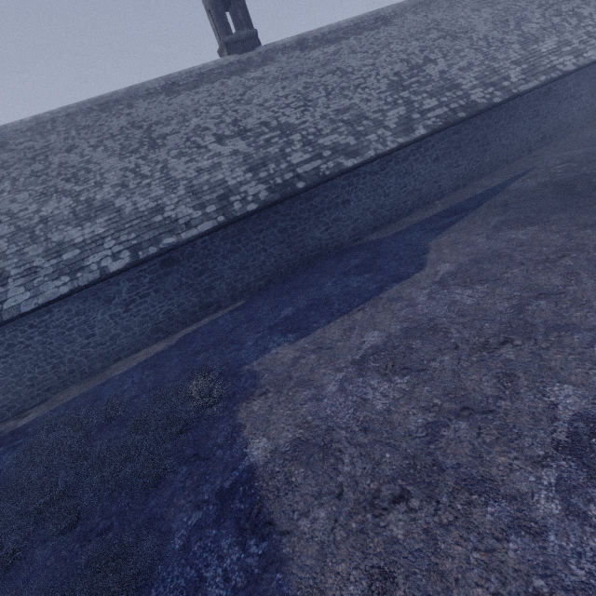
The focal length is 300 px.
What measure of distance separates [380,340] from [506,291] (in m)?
2.90

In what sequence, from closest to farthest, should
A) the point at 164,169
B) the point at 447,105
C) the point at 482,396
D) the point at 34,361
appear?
the point at 482,396, the point at 34,361, the point at 164,169, the point at 447,105

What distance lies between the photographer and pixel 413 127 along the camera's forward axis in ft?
40.5

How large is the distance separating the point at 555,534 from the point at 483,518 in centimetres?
61

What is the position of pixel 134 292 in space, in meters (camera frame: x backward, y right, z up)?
(-10.02, -5.50, 0.17)

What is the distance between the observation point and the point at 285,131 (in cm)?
1227

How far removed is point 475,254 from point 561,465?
604cm

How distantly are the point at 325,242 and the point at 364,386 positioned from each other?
7.63 m

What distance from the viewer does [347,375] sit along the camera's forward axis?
19.5 ft

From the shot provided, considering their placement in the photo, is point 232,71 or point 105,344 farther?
point 232,71

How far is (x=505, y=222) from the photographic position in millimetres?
9344

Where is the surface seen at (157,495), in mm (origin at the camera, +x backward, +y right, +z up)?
(-5055, -2377, -3357)

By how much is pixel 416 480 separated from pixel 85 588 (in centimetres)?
442

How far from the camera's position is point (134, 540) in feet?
13.6

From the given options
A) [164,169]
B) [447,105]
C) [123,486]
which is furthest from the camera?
[447,105]

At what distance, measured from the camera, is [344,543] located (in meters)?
3.54

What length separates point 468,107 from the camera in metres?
12.9

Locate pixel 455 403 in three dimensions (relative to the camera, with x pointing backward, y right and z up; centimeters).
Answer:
(-459, 243, -163)

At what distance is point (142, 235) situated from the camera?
10047 millimetres

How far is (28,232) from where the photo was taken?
10062 millimetres

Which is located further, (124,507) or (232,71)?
(232,71)

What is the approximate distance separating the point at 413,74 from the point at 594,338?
47.2ft

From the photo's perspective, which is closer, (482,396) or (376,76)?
(482,396)
